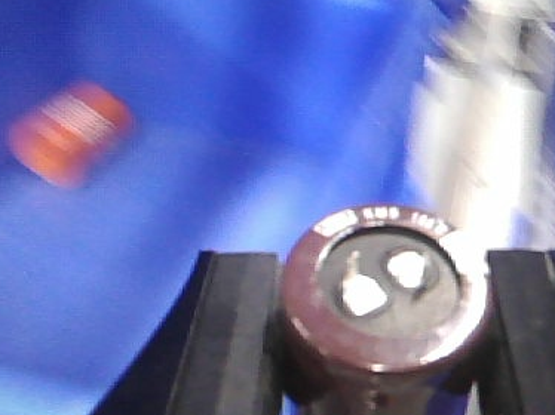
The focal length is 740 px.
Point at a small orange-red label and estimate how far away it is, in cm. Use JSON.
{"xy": [70, 132], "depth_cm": 59.5}
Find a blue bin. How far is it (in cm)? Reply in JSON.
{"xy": [129, 217], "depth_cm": 55.6}
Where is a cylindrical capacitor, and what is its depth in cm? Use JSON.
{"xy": [383, 294], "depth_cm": 10.0}
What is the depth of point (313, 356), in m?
0.092
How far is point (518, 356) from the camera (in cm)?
9.1
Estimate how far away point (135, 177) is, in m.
0.598
